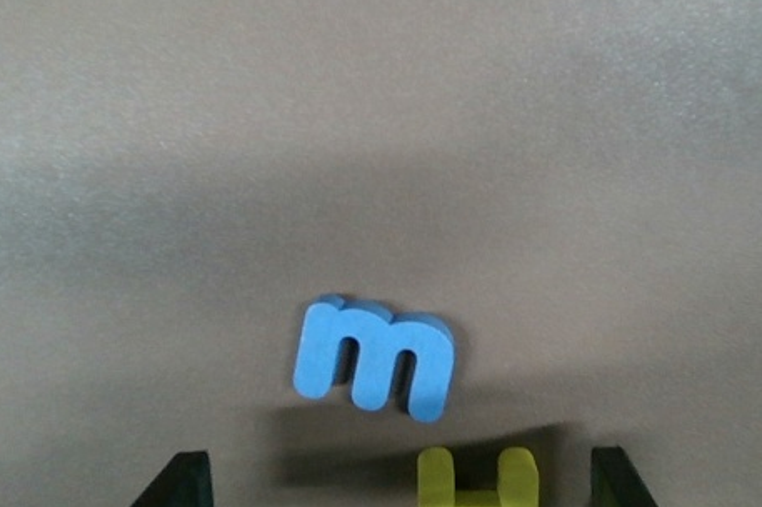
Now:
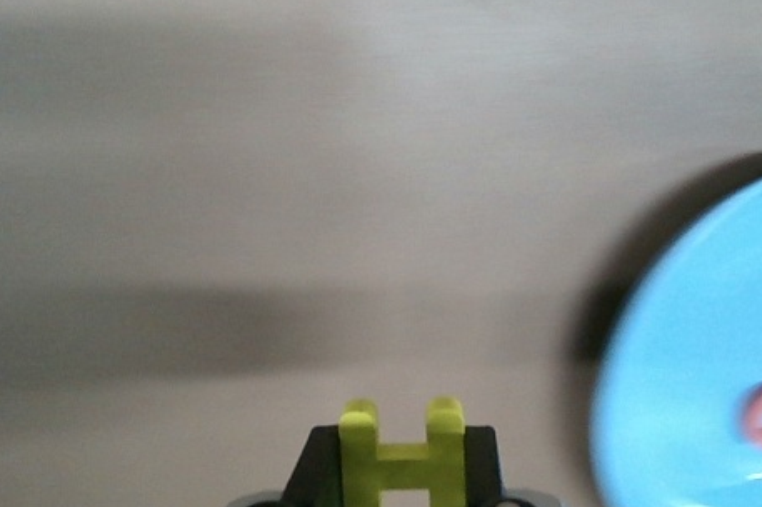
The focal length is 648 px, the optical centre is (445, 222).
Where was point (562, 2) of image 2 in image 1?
out of view
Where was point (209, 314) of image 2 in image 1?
out of view
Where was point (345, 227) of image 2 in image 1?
out of view
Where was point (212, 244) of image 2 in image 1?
out of view
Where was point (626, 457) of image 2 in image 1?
out of view
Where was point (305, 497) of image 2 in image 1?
on the gripper
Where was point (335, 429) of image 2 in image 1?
on the gripper
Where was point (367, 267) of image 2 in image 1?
out of view
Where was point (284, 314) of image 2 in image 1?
out of view
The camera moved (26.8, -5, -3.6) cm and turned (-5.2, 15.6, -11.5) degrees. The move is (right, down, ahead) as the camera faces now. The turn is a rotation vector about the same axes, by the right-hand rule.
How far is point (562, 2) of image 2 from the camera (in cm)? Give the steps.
In image 1: out of view, so can't triangulate
Depth by eye: about 23.4 cm
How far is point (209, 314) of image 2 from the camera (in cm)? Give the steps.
In image 1: out of view, so can't triangulate
Depth by eye: about 23.4 cm
